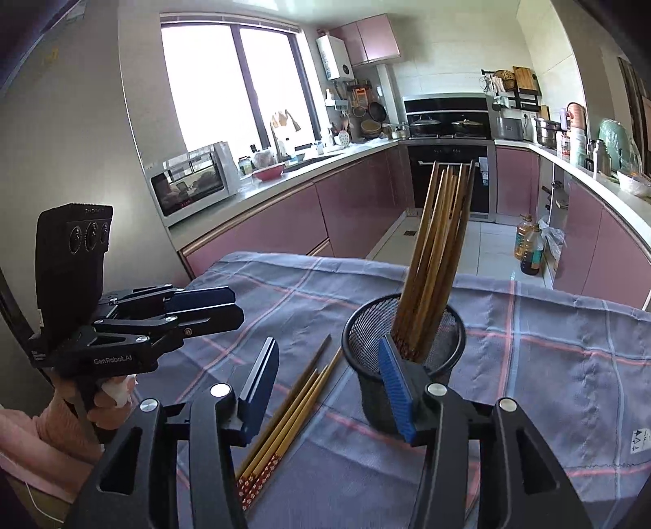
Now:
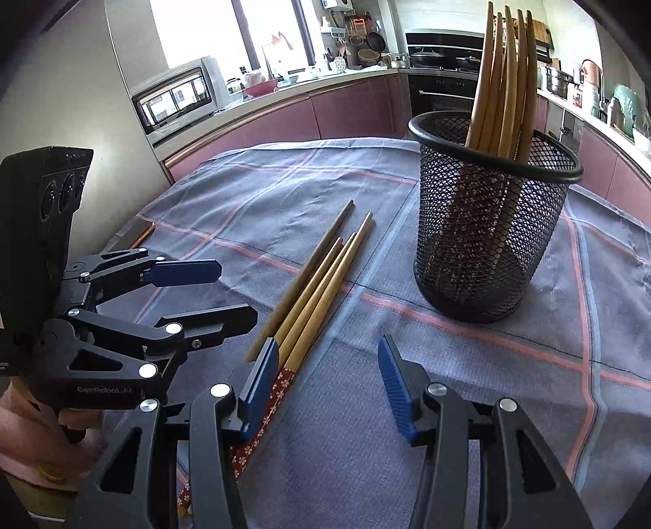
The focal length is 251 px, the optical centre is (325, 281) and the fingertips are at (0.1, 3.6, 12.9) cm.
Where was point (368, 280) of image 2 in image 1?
[331, 402]
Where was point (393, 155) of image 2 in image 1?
[369, 283]
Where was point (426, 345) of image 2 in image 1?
[360, 446]
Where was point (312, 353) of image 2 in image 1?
[292, 447]
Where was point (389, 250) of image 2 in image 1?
[348, 380]
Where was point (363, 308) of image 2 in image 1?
[325, 421]
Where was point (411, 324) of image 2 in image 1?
[353, 433]
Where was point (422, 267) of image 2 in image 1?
[365, 396]
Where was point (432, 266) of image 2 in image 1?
[373, 395]
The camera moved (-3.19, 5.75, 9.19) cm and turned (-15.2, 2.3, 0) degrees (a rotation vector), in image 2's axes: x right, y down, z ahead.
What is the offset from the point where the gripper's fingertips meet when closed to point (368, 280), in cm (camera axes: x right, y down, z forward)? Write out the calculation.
Same point in image 1: (331, 402)
Lens distortion: too large to triangulate
Depth by eye ≈ 16.2 cm
Right of the camera = (x − centre x) × depth ÷ focal length = (368 − 325) × 16.2 ÷ 251 = 2.8 cm
Down from the camera = (y − centre y) × depth ÷ focal length = (280 − 281) × 16.2 ÷ 251 = -0.1 cm
Offset = (right, down, depth) − fingertips = (2.8, -0.1, 16.2) − (0.1, 3.6, 12.9) = (2.7, -3.7, 3.3) cm
Between the fingers? no
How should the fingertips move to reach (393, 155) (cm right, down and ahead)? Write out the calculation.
Same point in image 1: (369, 283)
Lens distortion: too large to triangulate
Depth by eye ≈ 26.9 cm
Right of the camera ≈ 8.2 cm
Down from the camera ≈ -15.3 cm
Offset = (right, down, depth) − fingertips = (8.2, -15.3, 26.9) − (0.1, 3.6, 12.9) = (8.1, -18.9, 14.0) cm
Between the fingers? no
